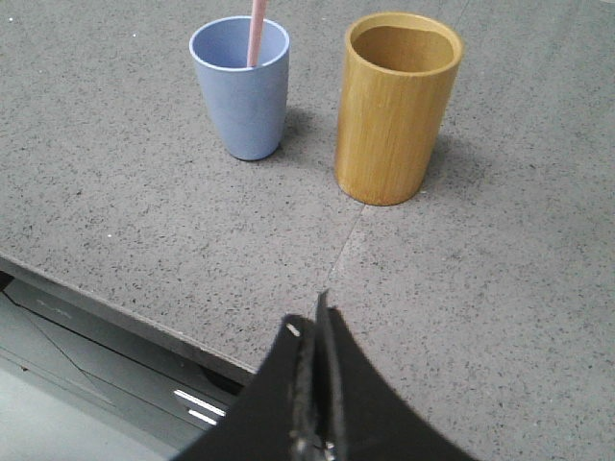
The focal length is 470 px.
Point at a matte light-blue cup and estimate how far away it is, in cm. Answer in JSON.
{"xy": [244, 96], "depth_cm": 37.0}
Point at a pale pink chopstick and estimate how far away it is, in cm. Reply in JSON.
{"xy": [257, 23], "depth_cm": 30.4}
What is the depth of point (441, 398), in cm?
30.7
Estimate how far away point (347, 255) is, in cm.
37.5
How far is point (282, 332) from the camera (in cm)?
10.1
